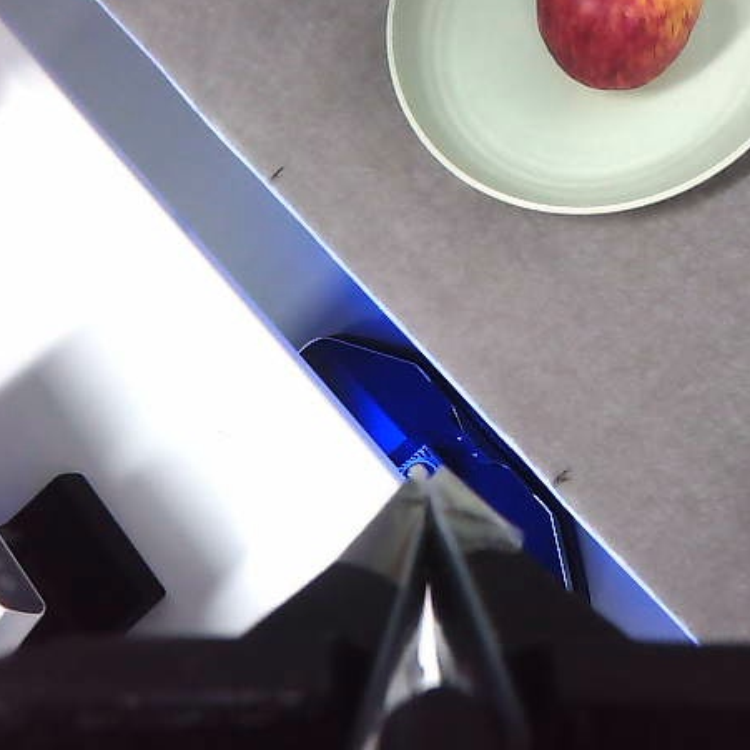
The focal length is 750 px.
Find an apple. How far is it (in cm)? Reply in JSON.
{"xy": [619, 10], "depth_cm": 30.7}
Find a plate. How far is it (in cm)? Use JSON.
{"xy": [541, 142], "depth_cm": 38.0}
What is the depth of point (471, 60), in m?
0.395
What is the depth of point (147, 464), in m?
0.402
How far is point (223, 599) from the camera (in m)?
0.387
